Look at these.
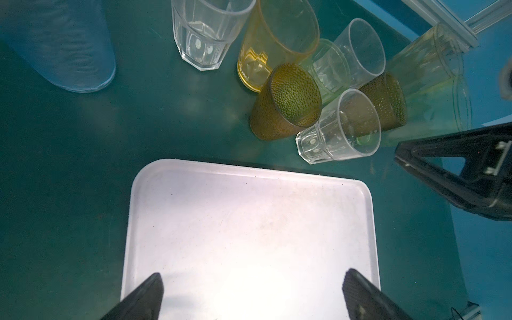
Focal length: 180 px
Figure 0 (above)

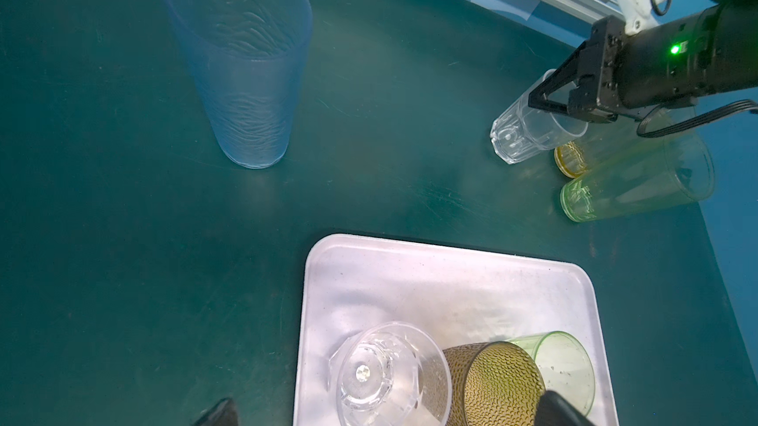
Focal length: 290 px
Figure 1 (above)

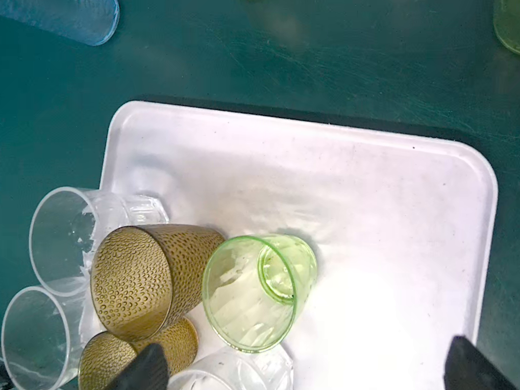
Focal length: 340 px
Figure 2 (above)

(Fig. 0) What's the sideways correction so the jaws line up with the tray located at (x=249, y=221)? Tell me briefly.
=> Something like 0.2 centimeters left.
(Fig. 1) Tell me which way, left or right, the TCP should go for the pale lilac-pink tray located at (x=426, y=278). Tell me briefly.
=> I'd say right.
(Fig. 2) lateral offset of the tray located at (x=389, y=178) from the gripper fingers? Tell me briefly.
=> For the tray located at (x=389, y=178): 7.9 centimeters right.
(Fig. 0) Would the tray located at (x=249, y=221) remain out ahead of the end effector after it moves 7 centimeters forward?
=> yes
